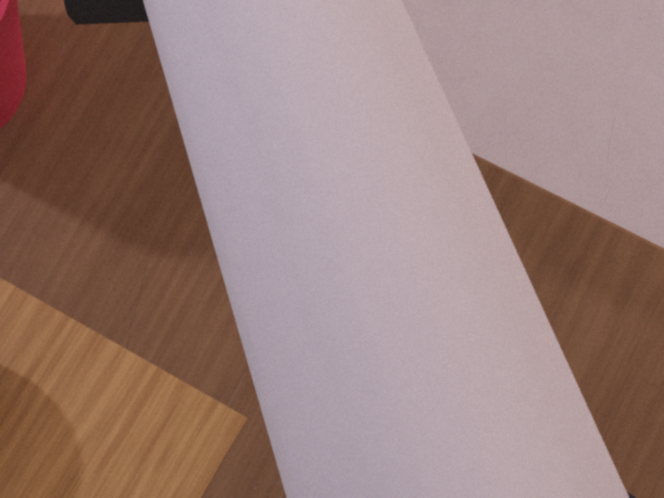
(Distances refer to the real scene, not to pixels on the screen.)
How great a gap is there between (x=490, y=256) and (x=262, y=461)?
32.9 centimetres

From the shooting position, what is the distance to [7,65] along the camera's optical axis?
0.76 metres

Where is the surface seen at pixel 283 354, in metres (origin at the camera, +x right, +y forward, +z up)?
(-0.012, 0.463, -0.027)

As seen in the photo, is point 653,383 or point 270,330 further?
point 653,383

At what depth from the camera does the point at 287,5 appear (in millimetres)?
535

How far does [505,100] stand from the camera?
169.4 cm

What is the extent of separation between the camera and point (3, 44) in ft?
2.41

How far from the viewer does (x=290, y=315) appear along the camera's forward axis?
0.46 m

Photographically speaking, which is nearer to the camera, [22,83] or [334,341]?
[334,341]

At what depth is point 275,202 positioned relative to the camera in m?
0.49

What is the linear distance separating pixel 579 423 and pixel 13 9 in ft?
1.24

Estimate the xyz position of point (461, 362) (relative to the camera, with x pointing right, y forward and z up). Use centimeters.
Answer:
(3.1, 43.3, -2.7)

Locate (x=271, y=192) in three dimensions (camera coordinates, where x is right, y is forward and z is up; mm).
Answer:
(-16, 491, 15)

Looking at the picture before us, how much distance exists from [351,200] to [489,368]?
6.7 centimetres

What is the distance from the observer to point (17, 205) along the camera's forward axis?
31.83 inches

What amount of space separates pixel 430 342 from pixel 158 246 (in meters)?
0.38

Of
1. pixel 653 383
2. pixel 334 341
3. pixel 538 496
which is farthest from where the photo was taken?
pixel 653 383

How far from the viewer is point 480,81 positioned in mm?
1699

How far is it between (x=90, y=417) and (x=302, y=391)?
34.8 centimetres

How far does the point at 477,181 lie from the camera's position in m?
0.50

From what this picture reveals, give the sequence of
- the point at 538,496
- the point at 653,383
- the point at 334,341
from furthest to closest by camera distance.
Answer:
the point at 653,383, the point at 334,341, the point at 538,496

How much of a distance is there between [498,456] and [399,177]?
98mm

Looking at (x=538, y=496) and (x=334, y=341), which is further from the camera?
(x=334, y=341)
